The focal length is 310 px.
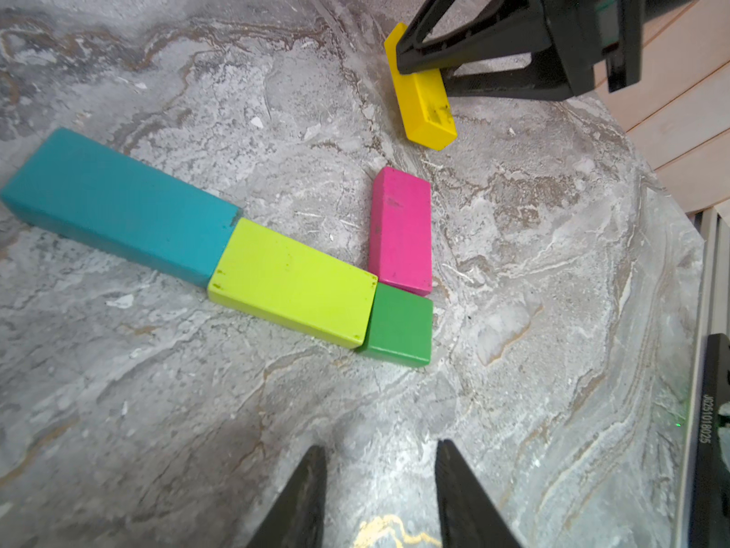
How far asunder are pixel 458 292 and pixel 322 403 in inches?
3.56

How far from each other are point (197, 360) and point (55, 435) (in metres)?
0.039

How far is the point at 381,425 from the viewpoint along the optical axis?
0.129 meters

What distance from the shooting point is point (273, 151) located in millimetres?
150

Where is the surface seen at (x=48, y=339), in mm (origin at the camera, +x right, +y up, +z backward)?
(-97, -19, -99)

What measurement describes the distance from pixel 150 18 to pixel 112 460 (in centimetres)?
17.0

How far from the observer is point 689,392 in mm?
229

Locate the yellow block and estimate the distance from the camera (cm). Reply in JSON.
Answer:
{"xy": [425, 113], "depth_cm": 16.5}

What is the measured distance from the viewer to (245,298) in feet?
0.360

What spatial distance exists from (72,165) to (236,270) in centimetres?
5.7

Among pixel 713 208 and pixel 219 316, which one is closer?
pixel 219 316

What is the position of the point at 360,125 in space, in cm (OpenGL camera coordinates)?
(-0.2, 7.9, -17.7)

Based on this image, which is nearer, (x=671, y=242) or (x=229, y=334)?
(x=229, y=334)

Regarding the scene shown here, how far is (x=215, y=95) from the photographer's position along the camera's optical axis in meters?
0.147

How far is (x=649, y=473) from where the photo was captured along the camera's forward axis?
184mm

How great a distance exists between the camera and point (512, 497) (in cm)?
14.2

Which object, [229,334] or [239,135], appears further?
[239,135]

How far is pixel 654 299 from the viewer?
25.1cm
